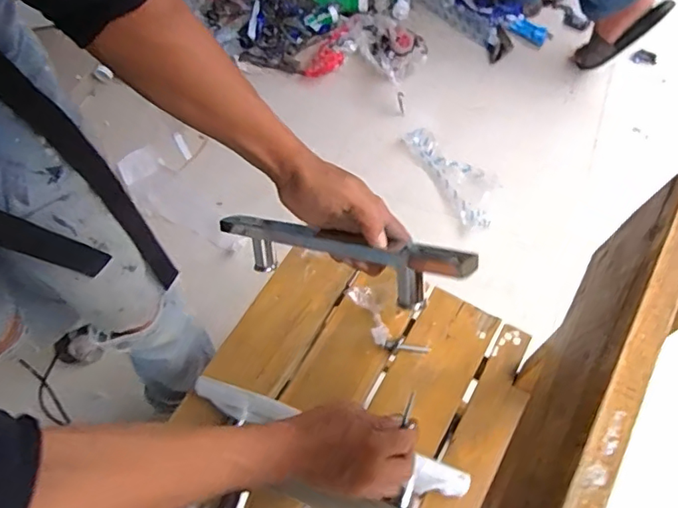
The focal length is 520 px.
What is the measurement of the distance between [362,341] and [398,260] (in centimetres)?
23.0

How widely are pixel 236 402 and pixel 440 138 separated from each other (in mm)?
943

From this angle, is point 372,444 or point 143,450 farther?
point 372,444

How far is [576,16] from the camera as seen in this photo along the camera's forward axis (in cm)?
149.5

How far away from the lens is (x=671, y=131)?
4.329 ft

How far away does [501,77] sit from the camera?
144.2cm

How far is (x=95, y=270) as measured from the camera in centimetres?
59.6

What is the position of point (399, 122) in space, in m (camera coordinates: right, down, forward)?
(0.161, -0.349, 1.385)

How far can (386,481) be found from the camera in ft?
1.672

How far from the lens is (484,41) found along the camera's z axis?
1.494 meters

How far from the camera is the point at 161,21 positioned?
41.8 centimetres

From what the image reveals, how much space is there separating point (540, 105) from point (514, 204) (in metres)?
0.332

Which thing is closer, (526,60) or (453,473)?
(453,473)

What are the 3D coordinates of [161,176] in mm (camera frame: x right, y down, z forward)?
(-458, -201, 1357)

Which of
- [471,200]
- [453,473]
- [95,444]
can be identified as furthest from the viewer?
[471,200]

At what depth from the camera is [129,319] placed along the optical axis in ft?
2.160

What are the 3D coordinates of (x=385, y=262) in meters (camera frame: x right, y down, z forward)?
(0.043, 0.008, 0.478)

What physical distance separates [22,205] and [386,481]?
454mm

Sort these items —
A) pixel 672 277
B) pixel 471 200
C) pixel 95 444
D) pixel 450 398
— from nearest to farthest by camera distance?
pixel 672 277 < pixel 95 444 < pixel 450 398 < pixel 471 200

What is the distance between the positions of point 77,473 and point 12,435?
2.04 inches

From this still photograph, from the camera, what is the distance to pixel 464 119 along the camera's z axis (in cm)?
137.5

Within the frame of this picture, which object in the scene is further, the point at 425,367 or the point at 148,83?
the point at 425,367

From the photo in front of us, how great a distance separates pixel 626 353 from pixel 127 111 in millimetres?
1420
